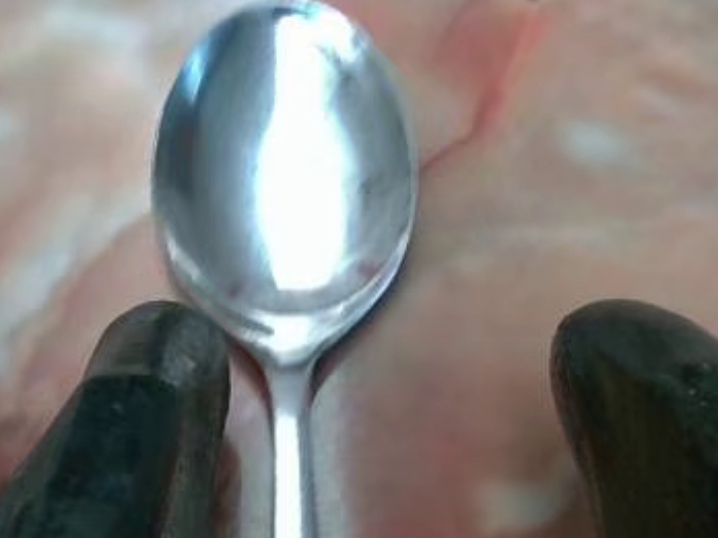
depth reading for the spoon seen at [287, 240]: 4.8 inches
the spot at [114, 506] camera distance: 2.3 inches
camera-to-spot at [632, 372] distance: 3.2 inches
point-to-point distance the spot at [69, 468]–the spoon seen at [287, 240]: 2.5 inches
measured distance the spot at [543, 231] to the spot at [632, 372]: 2.2 inches
